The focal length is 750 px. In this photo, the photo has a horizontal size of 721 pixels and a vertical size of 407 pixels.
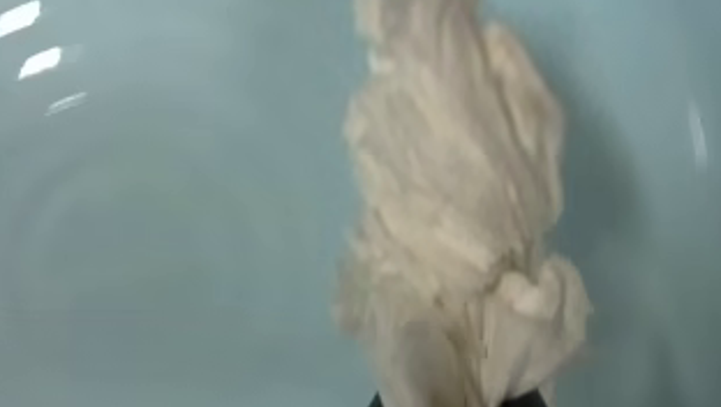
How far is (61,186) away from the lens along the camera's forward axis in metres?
0.108

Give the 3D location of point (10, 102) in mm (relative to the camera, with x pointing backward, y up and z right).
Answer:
(-107, 14, -47)

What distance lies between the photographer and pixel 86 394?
111 millimetres

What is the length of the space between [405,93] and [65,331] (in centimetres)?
5.7

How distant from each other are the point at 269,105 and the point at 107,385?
0.145 feet

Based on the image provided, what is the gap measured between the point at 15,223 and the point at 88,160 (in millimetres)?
13

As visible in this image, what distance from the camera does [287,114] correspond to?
10.3 cm

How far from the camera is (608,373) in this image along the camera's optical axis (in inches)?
3.93

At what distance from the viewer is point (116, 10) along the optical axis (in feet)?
0.345

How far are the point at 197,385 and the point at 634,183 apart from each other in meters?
0.065

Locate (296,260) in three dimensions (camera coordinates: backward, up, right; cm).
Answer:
(-10.5, -0.7, -0.8)

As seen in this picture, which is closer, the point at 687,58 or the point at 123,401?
the point at 687,58

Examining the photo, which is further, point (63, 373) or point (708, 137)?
point (63, 373)

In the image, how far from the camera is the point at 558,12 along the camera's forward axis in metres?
0.096

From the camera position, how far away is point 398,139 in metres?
0.093

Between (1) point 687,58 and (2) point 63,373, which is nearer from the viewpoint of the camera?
(1) point 687,58

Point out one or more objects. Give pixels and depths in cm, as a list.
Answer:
- crumpled white paper scrap (447, 232): 8.8 cm
- plate (75, 176): 10.8 cm

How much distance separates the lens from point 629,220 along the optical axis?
9.6cm
